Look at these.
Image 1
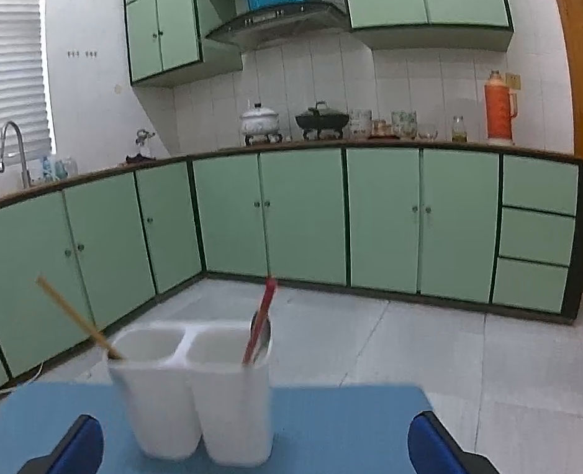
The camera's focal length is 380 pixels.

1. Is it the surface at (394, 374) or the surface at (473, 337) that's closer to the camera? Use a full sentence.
Between the surface at (394, 374) and the surface at (473, 337), the one more in the foreground is the surface at (394, 374).
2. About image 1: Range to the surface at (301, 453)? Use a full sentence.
From where the picture was taken, the surface at (301, 453) is about 33 centimetres away.
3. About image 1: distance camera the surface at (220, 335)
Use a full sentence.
The distance between the lens and the surface at (220, 335) is 34 centimetres.
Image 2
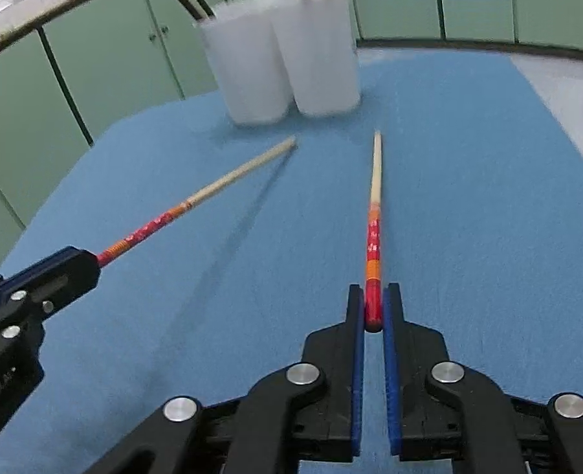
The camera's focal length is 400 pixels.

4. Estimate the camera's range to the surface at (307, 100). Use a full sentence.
The camera sees the surface at (307, 100) at a depth of 37 centimetres.
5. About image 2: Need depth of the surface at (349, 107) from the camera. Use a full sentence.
By my estimate, the surface at (349, 107) is 37 centimetres from the camera.
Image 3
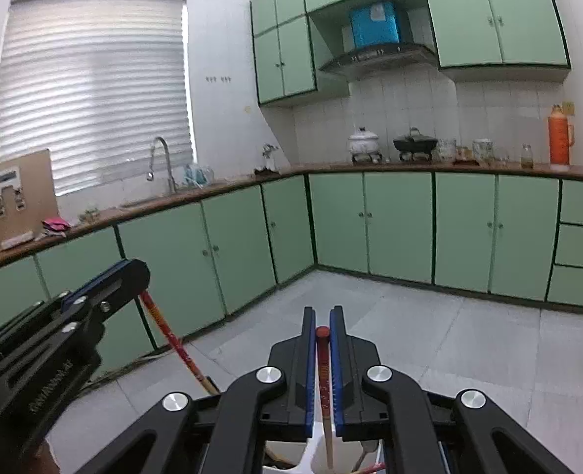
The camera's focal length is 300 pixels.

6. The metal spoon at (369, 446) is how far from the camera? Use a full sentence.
In this image, the depth of the metal spoon at (369, 446) is roughly 27 centimetres.
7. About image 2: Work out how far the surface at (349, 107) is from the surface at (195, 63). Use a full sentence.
The estimated distance from the surface at (195, 63) to the surface at (349, 107) is 157 centimetres.
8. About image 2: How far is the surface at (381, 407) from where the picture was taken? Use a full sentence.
Measured from the camera, the surface at (381, 407) is 16 centimetres away.
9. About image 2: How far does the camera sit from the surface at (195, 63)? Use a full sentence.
The surface at (195, 63) lies at roughly 169 centimetres from the camera.
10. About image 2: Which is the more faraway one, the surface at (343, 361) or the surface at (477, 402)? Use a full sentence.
For the surface at (343, 361) versus the surface at (477, 402), the deeper object is the surface at (343, 361).
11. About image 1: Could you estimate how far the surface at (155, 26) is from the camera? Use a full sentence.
In camera coordinates, the surface at (155, 26) has a depth of 214 centimetres.
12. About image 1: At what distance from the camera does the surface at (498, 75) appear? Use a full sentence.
The distance between the lens and the surface at (498, 75) is 145 centimetres.
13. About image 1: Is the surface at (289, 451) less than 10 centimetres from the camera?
No.
